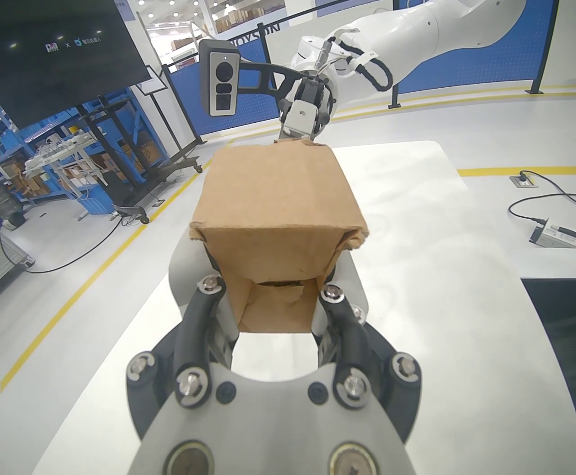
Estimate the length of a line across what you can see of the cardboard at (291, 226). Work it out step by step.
Physical size ≈ 6.6 cm
Opposite edges: (217, 263), (353, 196)
Size in the image = √((353 - 217)² + (263 - 196)²) = 152 px
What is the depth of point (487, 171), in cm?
131.9
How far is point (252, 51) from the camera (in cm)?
253.2
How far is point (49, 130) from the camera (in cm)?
267.7
